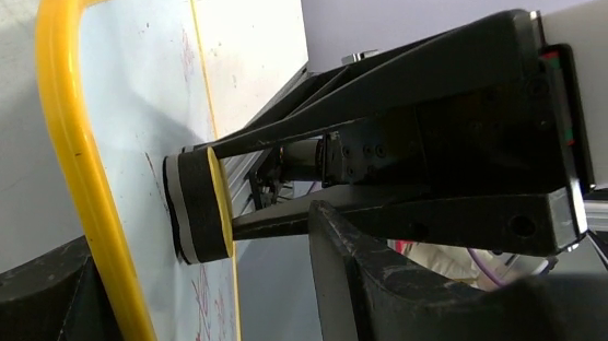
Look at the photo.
Question: Estimate from the photo: is the eraser near (x=198, y=206) more than 2.3 centimeters from the gripper's fingertips in a straight line?
Options: Yes | No
Answer: No

Question: jaws left of the whiteboard near (x=143, y=91)?
Options: Yes | No
Answer: No

Question: What vertical direction in the picture is the eraser near (x=198, y=206) from the whiteboard near (x=143, y=91), up or down?
Options: down | up
Answer: down

